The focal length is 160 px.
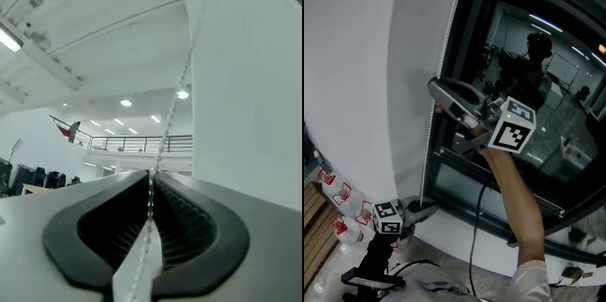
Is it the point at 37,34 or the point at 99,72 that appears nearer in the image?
the point at 37,34

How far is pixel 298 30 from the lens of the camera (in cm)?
14.9

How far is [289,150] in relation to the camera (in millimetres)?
154

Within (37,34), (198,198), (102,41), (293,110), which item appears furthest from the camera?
(102,41)

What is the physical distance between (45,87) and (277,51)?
10.293 ft

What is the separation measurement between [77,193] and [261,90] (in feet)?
0.73

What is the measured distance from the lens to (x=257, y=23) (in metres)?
0.18

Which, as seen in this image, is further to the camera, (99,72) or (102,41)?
(99,72)

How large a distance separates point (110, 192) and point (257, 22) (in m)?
0.32

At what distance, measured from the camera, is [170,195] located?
9.5 cm

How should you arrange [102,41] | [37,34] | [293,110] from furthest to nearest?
[102,41] → [37,34] → [293,110]

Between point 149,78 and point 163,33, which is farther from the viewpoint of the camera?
point 149,78

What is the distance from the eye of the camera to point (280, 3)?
161mm

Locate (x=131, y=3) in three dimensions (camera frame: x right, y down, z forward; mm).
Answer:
(-166, -1124, 937)

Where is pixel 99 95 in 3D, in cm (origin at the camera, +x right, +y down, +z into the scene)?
(-70.5, -70.6, 205.8)

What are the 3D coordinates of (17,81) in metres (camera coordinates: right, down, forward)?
(-2.511, -1.085, 2.379)

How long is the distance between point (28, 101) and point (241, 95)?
3708 millimetres

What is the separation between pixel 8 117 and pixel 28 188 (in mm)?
2005

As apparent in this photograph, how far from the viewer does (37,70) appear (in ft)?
6.48

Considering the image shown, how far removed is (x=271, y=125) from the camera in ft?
0.55

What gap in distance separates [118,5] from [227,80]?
1338 mm

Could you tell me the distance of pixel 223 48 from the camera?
0.703 feet

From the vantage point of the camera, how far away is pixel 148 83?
1.68 meters
